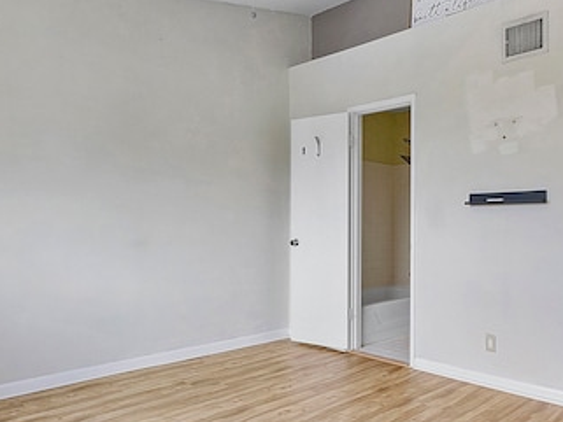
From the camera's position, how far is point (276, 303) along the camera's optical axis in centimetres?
469

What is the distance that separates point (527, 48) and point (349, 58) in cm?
155

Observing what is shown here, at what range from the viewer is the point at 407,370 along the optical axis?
3594 mm

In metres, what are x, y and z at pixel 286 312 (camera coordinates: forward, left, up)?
(4.74, -0.07, -0.95)

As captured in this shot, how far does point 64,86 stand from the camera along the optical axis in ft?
12.5

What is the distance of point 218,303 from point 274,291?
55 centimetres

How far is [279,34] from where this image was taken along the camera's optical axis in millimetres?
4789

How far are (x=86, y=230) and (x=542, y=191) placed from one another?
312cm

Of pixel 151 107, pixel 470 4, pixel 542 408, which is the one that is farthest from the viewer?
pixel 151 107

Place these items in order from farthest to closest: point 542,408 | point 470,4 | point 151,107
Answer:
point 151,107 > point 470,4 > point 542,408

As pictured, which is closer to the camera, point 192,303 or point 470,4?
point 470,4

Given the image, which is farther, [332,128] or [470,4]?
[332,128]

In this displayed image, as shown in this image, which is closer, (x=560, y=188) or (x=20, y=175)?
(x=560, y=188)

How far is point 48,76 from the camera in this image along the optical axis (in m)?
3.78

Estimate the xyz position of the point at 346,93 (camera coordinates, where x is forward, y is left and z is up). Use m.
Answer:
(4.24, -0.56, 0.97)

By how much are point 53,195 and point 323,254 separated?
2.07 meters

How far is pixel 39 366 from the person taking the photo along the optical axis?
3.70 m

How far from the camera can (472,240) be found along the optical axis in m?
3.26

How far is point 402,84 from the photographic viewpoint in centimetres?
376

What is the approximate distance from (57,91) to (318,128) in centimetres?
195

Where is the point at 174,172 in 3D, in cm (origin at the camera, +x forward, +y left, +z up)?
(422, 82, 30)

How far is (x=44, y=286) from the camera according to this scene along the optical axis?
3736 mm

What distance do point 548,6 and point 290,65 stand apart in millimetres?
2465
